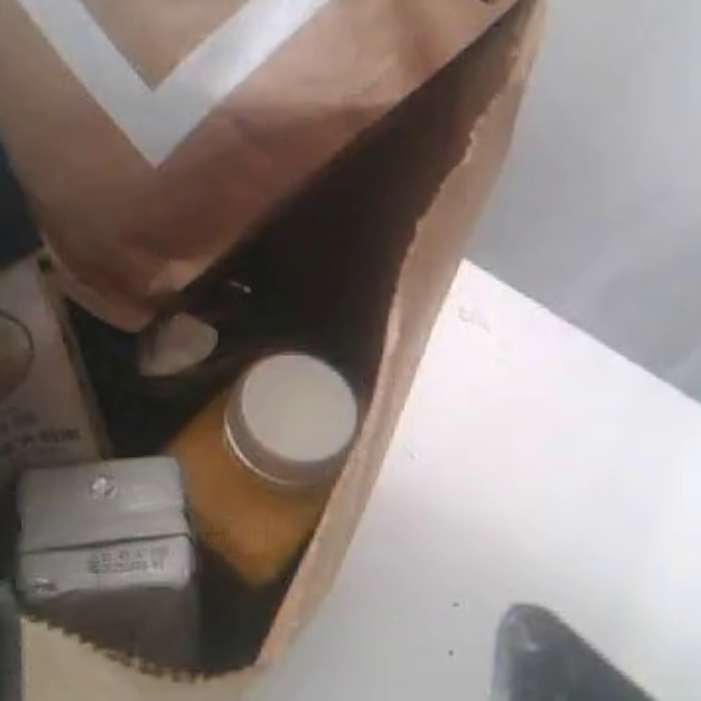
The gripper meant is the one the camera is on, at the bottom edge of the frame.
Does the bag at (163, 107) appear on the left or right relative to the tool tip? left
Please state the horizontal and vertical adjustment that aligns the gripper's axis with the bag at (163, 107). 24 mm to the left, then 57 mm up
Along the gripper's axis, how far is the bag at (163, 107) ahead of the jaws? 162 mm
